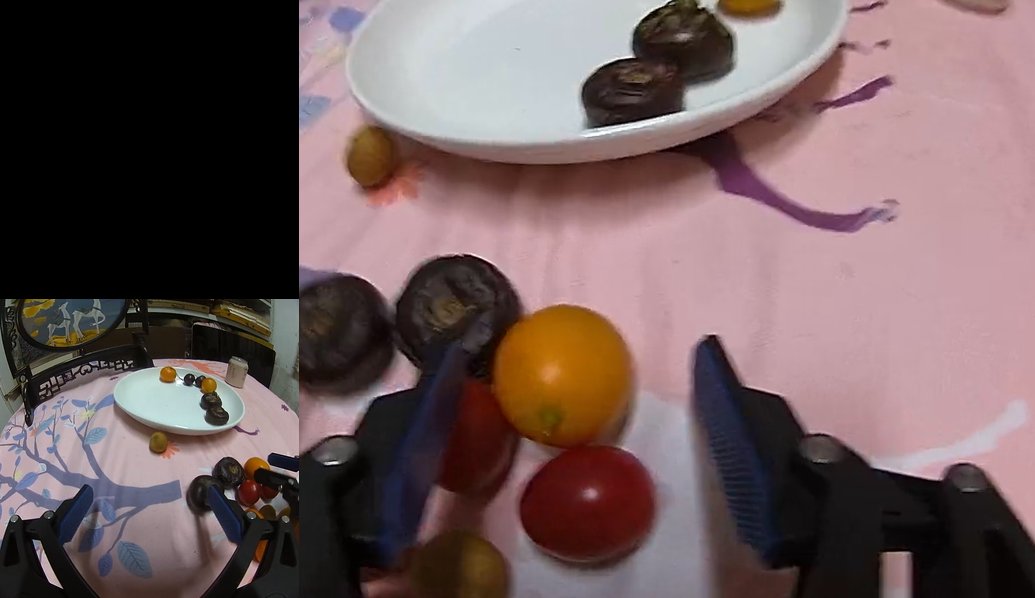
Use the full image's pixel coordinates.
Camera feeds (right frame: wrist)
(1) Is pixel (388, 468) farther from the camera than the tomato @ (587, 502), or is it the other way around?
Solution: the tomato @ (587, 502)
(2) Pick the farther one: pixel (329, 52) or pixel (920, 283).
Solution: pixel (329, 52)
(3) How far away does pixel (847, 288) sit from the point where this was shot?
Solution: 16.1 centimetres
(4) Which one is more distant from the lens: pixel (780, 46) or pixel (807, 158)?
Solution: pixel (780, 46)
